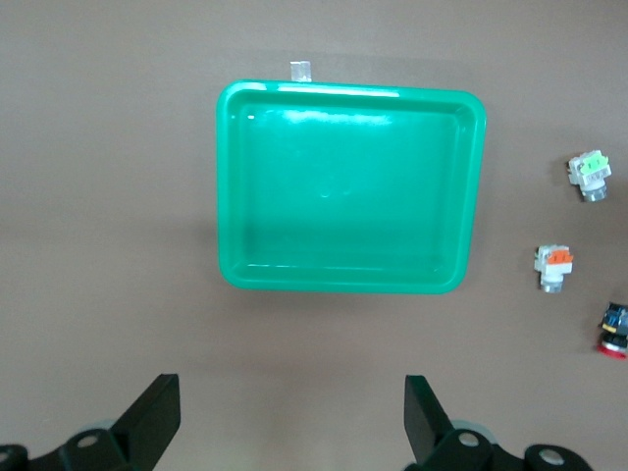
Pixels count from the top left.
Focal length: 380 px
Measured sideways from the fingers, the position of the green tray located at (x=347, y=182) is 51mm right.
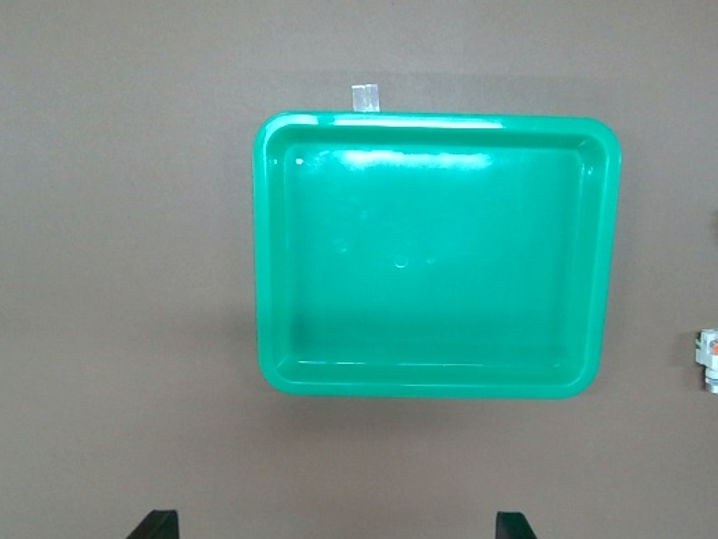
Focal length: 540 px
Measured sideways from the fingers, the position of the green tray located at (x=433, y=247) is 70mm right.
